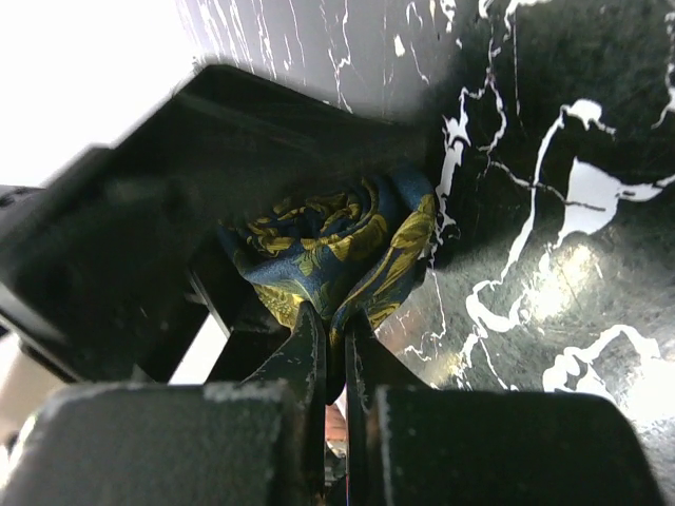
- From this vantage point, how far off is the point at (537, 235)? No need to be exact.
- about 11 centimeters
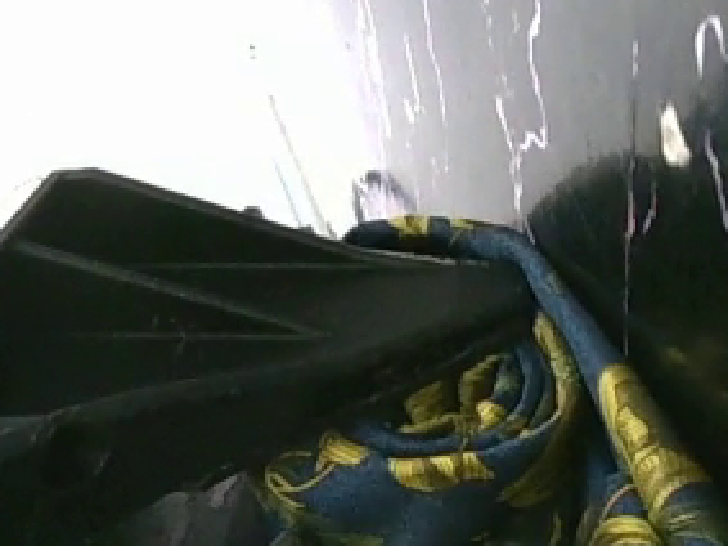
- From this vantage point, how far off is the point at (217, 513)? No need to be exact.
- about 18 centimeters
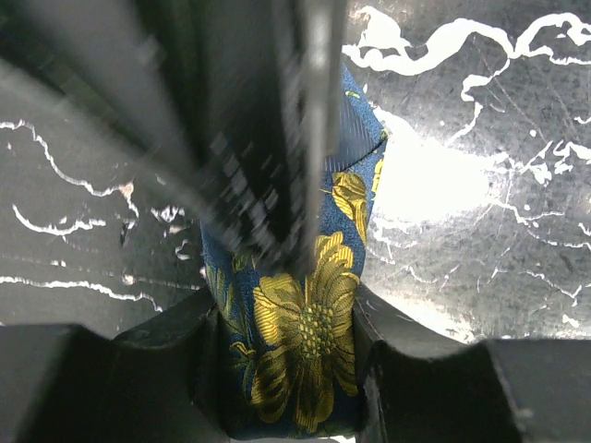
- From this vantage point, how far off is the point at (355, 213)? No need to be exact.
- about 11 centimeters
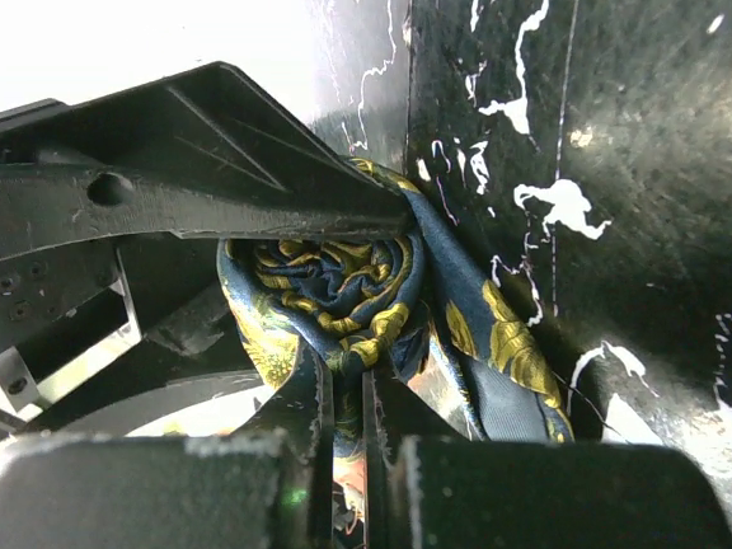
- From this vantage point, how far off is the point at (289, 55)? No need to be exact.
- about 21 centimeters
